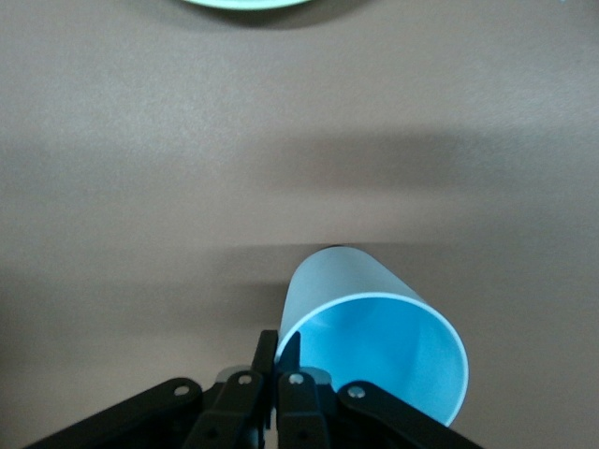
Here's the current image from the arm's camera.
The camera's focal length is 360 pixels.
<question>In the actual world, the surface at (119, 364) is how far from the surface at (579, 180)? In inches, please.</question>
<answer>11.7 inches or so.</answer>
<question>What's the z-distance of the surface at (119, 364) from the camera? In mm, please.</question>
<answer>About 233 millimeters.</answer>
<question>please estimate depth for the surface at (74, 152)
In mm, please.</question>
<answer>200 millimeters or so.</answer>
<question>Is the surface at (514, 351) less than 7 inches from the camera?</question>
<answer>No.</answer>
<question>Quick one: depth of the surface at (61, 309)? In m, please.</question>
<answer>Approximately 0.224 meters.</answer>
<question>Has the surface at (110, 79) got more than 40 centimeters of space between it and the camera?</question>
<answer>No.</answer>
